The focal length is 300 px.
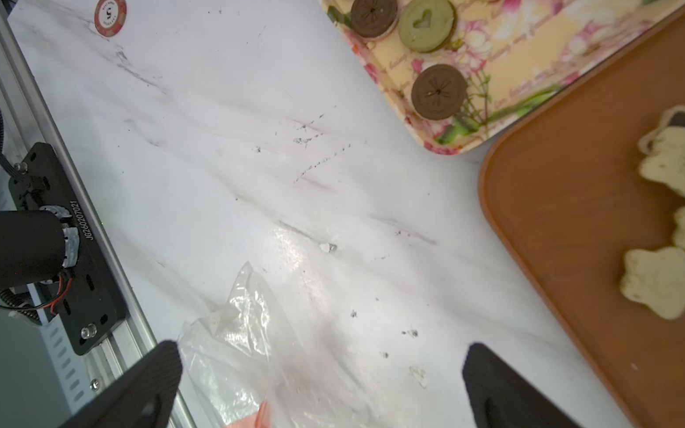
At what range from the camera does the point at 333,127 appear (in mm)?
201

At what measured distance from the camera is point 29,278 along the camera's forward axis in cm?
23.2

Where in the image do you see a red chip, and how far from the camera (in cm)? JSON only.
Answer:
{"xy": [110, 13], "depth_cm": 25.5}

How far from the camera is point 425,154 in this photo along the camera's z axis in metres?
0.186

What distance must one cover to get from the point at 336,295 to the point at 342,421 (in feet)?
0.255

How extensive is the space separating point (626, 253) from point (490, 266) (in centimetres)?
6.1

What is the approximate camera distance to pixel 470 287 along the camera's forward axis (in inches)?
7.17

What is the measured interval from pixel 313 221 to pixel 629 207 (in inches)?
6.77

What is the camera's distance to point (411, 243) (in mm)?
190

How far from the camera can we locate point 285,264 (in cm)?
21.3

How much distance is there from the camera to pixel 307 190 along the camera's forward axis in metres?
0.207

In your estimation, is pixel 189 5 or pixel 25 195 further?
pixel 25 195

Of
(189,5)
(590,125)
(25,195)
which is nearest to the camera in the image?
(590,125)

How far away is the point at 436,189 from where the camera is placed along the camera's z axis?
185mm

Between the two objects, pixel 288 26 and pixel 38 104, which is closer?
pixel 288 26

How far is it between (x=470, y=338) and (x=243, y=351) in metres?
0.159

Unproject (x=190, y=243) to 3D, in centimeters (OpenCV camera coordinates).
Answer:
(-12.6, 2.2, 23.6)

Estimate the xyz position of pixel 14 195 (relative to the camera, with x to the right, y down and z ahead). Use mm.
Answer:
(-331, -17, 272)
